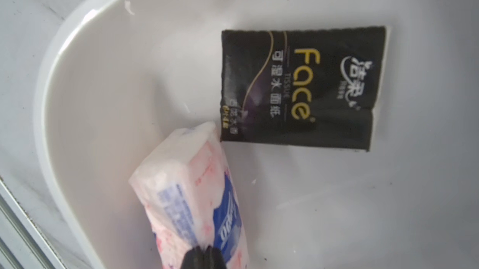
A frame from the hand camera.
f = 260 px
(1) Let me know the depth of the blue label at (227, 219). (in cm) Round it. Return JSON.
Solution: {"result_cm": 10}
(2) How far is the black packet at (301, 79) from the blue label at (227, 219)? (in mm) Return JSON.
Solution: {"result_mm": 60}
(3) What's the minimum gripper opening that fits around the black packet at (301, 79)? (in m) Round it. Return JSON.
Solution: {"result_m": 0.06}
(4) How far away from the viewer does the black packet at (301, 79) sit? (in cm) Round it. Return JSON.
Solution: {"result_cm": 10}
